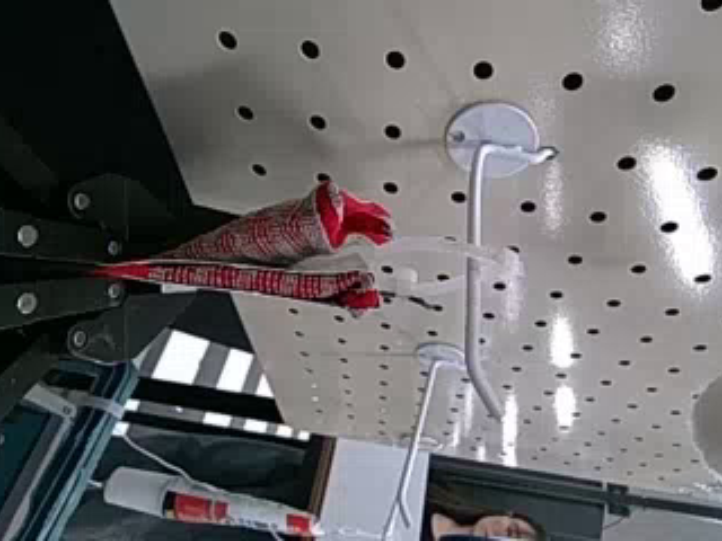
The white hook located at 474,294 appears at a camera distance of 0.142 m.
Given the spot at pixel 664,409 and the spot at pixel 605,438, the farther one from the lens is the spot at pixel 605,438.
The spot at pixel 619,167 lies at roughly 0.175 m from the camera.
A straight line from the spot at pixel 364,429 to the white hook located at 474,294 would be 0.356 m long.
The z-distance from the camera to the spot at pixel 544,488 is 1.671 m.
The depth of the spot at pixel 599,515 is 1.674 m.
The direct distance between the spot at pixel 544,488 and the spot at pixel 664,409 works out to 1.570 m.
